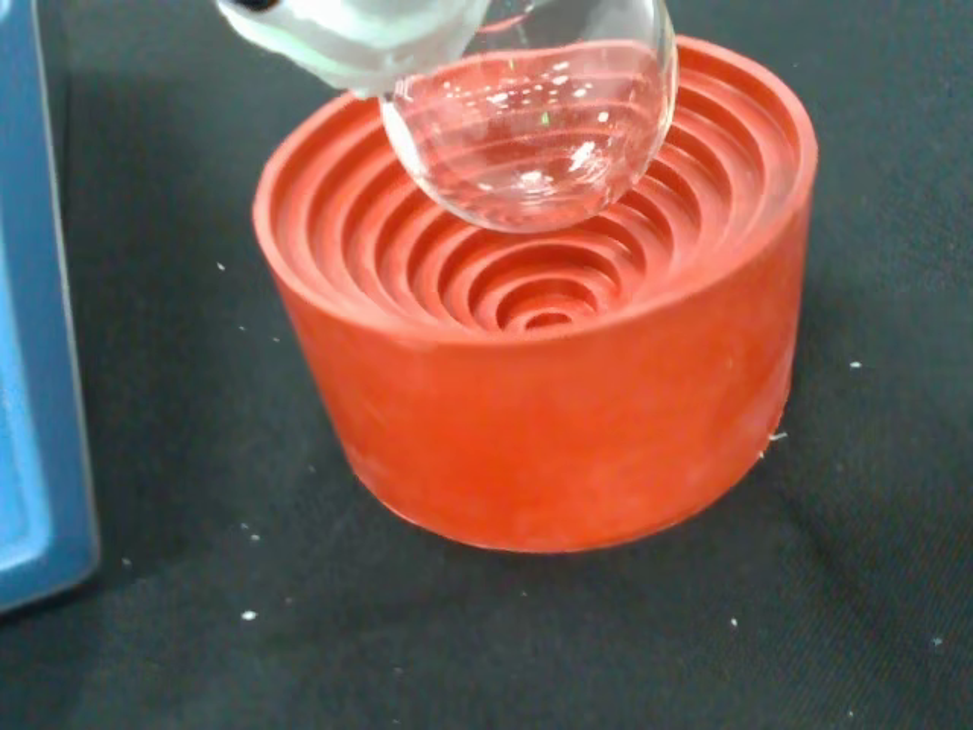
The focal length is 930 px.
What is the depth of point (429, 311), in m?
0.170
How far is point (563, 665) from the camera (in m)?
0.142
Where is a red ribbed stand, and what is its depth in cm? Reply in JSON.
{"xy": [563, 391], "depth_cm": 13.2}
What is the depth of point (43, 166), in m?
0.206
